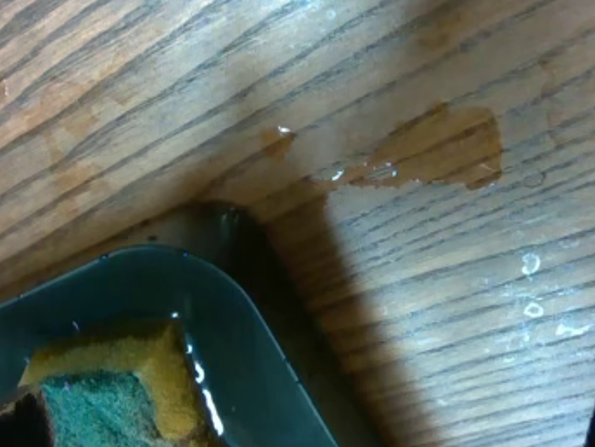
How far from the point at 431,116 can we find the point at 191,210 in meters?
0.076

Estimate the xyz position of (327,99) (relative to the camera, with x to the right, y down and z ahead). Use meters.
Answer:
(0.008, -0.034, 0.151)

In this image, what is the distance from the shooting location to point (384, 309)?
0.177 m

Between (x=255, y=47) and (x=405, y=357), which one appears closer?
(x=255, y=47)

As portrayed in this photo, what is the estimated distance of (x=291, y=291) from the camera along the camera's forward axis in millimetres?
176

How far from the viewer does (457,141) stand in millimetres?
151

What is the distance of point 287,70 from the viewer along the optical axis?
0.150 m

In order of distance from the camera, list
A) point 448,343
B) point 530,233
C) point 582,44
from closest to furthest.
point 582,44, point 530,233, point 448,343

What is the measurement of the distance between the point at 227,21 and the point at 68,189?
0.074 m

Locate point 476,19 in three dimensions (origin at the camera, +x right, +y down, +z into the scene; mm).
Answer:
(45, -51, 137)

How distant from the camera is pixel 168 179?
17.0 centimetres

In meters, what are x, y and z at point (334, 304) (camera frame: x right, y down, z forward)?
(0.012, 0.026, 0.180)

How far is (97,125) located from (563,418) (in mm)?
175

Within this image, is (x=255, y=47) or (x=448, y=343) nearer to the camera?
(x=255, y=47)

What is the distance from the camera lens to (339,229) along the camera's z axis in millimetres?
168

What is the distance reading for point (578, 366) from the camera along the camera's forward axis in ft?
0.574

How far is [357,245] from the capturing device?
0.169 meters

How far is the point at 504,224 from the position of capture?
159 millimetres

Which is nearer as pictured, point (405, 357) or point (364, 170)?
point (364, 170)

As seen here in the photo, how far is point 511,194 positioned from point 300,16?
2.96 inches

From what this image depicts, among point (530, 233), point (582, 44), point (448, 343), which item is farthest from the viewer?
point (448, 343)

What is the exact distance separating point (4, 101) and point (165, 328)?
0.271ft

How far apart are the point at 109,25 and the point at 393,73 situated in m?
0.078
